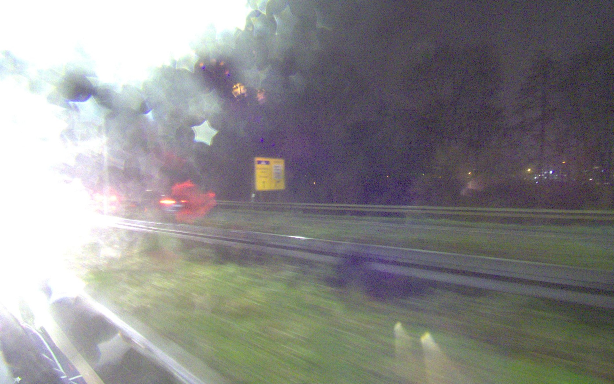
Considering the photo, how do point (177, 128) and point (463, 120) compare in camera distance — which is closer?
point (463, 120)

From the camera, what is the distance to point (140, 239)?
7.54 meters

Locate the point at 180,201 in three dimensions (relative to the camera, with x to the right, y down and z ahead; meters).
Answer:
(-6.20, 0.53, 16.28)

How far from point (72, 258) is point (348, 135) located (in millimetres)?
27029

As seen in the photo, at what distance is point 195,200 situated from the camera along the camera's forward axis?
16647 mm

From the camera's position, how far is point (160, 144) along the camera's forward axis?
72.6m

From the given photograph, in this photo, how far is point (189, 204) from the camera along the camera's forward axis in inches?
651

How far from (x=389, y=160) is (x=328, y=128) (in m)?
11.1

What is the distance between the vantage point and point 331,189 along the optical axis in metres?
21.7

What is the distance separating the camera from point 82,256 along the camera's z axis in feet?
23.1

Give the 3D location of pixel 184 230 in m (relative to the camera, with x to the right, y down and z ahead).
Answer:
(-2.34, 0.76, 6.31)

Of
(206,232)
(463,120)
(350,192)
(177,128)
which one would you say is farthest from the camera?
(177,128)

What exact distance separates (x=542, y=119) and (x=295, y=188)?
26162mm

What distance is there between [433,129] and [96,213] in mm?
44962

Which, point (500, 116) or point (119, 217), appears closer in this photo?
point (119, 217)

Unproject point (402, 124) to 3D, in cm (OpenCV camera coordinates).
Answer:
(1256, -809, 4002)

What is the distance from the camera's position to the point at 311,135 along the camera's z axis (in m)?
34.2

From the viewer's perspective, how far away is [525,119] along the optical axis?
31950 millimetres

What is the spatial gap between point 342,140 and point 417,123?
12.6m

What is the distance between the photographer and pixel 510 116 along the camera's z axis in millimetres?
32538

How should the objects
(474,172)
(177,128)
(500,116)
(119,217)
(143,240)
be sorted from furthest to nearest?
1. (177,128)
2. (500,116)
3. (474,172)
4. (119,217)
5. (143,240)

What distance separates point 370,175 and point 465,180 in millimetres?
29085
